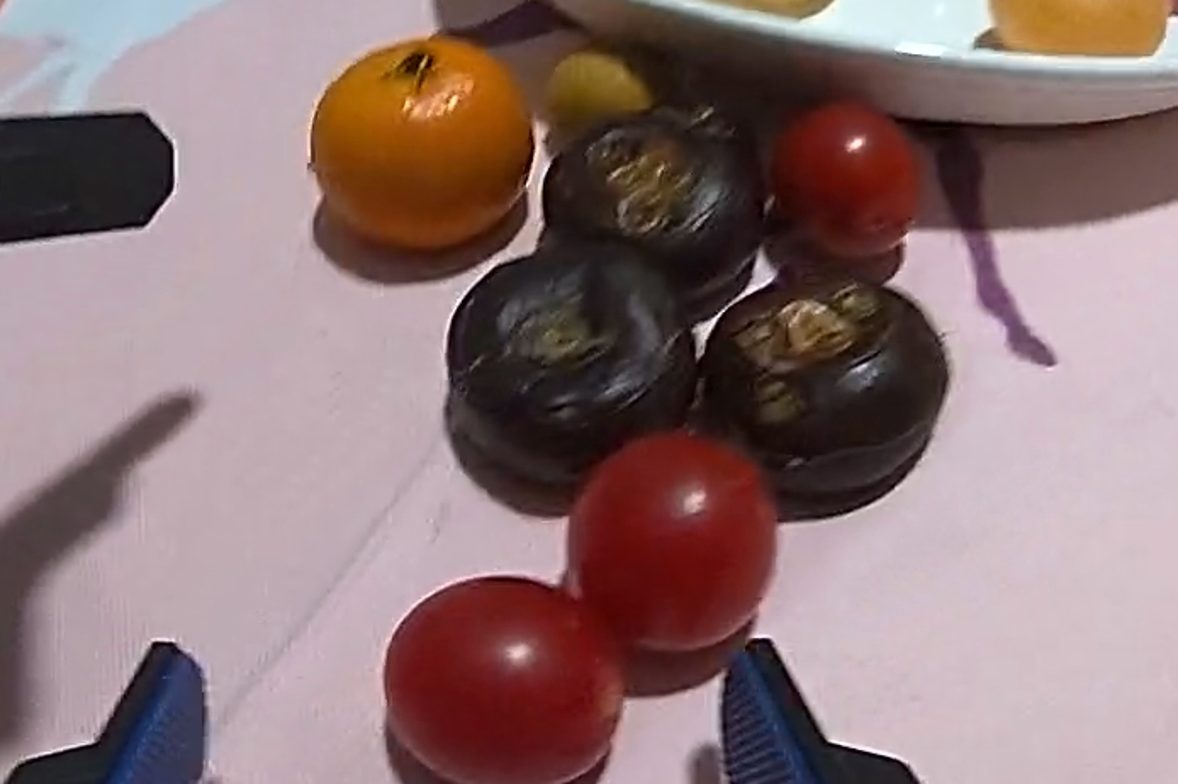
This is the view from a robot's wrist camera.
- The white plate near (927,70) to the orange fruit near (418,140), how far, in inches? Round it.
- approximately 4 in
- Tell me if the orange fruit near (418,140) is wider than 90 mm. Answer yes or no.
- no
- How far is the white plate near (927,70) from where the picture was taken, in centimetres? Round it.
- approximately 18 cm
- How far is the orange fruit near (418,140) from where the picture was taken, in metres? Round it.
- approximately 0.19 m
